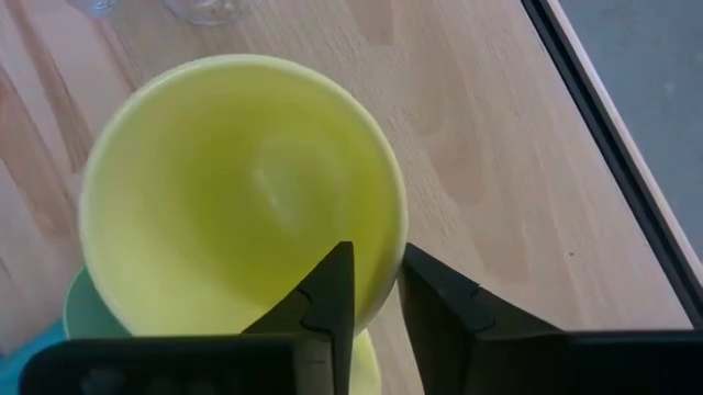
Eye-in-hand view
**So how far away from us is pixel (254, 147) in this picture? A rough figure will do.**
5 inches

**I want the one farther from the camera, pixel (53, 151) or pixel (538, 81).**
pixel (53, 151)

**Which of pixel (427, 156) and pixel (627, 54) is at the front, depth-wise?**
pixel (427, 156)

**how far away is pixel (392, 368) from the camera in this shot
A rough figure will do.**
7 inches

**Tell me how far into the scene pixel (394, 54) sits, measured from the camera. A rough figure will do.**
7 inches

